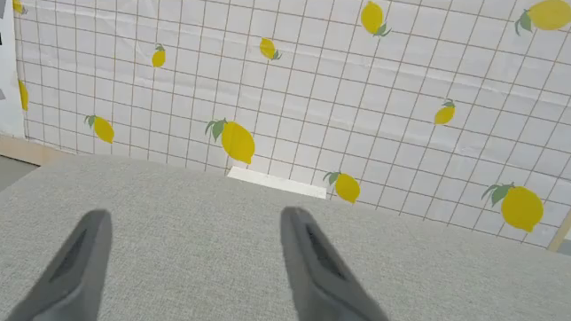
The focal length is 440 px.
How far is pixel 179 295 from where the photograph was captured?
290 millimetres

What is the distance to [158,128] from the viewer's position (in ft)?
3.307

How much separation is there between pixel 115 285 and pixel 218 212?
138 mm

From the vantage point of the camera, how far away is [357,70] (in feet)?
3.023

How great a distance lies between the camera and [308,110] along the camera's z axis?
3.150 ft

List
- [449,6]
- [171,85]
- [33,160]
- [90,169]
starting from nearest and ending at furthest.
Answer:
[90,169] → [449,6] → [171,85] → [33,160]

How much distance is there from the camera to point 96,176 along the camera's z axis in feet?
1.441

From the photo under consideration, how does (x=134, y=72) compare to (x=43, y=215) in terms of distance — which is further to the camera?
(x=134, y=72)

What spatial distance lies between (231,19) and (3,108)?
66.6 centimetres

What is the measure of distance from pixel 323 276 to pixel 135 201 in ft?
1.134

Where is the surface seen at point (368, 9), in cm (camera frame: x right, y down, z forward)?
(14.7, -28.0, 87.8)

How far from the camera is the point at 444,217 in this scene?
101.7cm

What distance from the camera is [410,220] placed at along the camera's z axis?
47.8 cm

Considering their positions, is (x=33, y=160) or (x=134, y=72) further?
(x=33, y=160)

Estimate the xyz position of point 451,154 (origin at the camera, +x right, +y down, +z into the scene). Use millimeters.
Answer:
(324, -10, 968)

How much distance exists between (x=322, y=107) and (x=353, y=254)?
60.1cm

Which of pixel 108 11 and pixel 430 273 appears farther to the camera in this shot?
pixel 108 11

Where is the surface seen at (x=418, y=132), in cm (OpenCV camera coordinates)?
(25.7, -5.5, 95.6)

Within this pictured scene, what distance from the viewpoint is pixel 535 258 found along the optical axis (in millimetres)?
459

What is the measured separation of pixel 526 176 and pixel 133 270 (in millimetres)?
877

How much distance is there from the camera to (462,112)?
0.935m

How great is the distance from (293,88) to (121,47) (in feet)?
1.291

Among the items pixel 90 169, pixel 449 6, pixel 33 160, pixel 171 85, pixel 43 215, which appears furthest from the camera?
pixel 33 160
